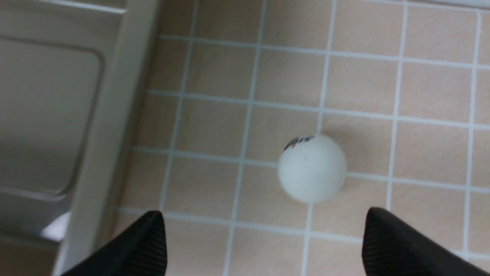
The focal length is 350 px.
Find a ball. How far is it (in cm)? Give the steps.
Location: (312, 163)
Edge pixels: (277, 175), (346, 163)
Span in pixels = √((346 − 277)² + (175 − 163)²) = 70 px
Real span ≈ 3.9 cm
Distance from the camera = focal length × real span / span in pixels = 350 × 3.9 / 70 = 19.5 cm
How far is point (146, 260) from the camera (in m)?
0.100
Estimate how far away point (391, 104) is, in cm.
22.6
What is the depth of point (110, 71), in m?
0.142
